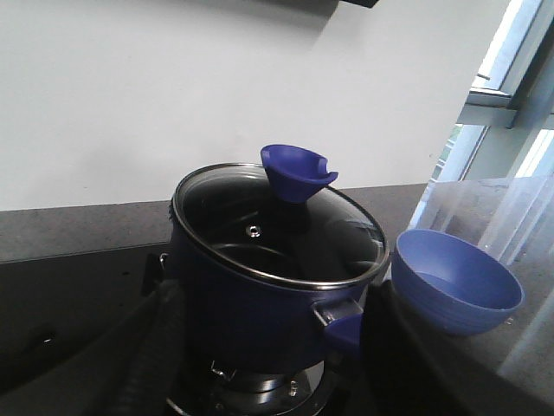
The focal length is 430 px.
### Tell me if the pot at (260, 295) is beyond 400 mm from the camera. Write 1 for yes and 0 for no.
0

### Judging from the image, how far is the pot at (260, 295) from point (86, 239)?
Roughly 29.1 cm.

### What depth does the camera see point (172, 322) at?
Roughly 9.6 cm.

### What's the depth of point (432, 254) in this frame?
Roughly 56.7 cm.

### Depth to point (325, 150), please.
Roughly 70.8 cm.

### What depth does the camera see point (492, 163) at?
Roughly 175.1 cm.

